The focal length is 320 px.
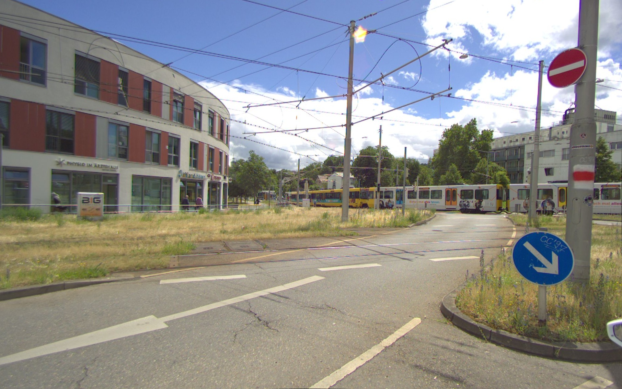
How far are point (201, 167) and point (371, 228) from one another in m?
25.2

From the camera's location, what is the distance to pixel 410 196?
44.4 meters

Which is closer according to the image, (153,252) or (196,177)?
(153,252)

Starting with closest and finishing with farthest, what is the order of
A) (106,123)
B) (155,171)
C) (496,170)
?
(106,123), (155,171), (496,170)

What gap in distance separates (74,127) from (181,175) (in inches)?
396

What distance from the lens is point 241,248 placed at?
28.9 ft

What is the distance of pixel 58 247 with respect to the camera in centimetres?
803

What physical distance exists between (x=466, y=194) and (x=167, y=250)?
134 feet

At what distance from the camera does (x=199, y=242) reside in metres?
9.26

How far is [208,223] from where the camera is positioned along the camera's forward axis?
48.1ft

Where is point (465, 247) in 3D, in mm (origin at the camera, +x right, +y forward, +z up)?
(4518, 9494, -1456)

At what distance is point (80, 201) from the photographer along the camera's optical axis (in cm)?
1638

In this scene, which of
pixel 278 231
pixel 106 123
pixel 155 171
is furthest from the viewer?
pixel 155 171

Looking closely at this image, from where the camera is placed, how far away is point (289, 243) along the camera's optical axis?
374 inches

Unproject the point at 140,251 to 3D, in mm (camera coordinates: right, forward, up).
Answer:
(-4373, 8071, -1336)

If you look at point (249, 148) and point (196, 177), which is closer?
point (196, 177)

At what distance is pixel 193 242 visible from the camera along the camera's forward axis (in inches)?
353

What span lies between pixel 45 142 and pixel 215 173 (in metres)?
19.1

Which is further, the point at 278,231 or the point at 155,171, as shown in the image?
the point at 155,171

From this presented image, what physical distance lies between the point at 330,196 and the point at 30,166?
149ft

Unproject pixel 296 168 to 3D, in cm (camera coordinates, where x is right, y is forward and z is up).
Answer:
(-246, 4778, 410)

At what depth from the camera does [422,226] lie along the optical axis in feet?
51.4

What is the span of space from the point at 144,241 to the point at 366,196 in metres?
45.0
